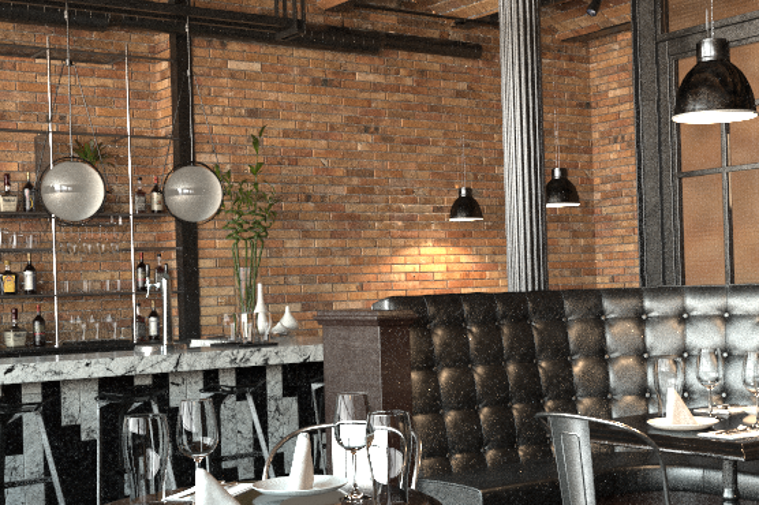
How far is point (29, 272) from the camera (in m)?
8.479
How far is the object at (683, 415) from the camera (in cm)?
394.4
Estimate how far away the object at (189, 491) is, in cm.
292.6
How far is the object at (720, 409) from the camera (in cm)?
438.5
